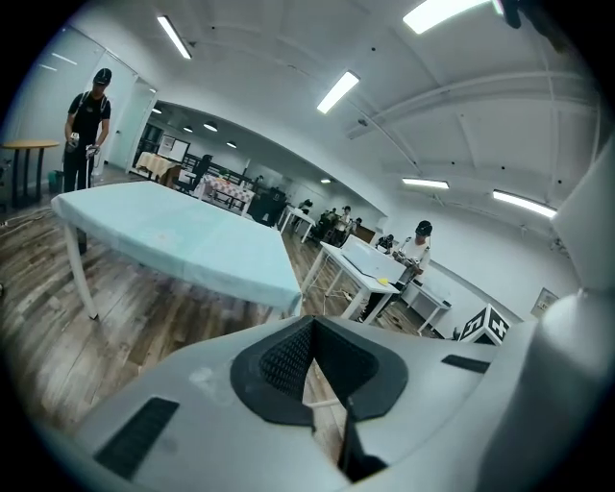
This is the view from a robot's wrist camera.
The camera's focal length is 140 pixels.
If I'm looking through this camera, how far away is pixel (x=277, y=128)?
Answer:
9.4 feet
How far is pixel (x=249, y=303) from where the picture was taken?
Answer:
4.3 feet
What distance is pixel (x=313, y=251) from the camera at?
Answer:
13.2 feet
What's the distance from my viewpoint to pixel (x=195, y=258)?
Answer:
1.3 feet
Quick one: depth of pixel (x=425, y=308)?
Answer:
9.8 feet
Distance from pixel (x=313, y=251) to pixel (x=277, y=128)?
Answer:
10.8 feet
